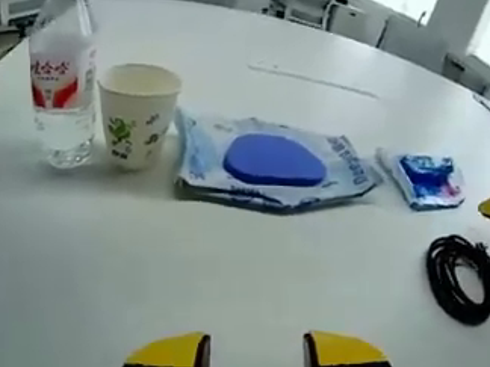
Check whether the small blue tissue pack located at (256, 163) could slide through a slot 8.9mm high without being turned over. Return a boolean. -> false
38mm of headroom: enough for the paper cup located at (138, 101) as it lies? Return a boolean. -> false
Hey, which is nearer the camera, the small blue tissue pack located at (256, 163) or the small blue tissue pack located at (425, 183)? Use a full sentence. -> Looking at the small blue tissue pack located at (256, 163) and the small blue tissue pack located at (425, 183), the camera sits closer to the small blue tissue pack located at (256, 163).
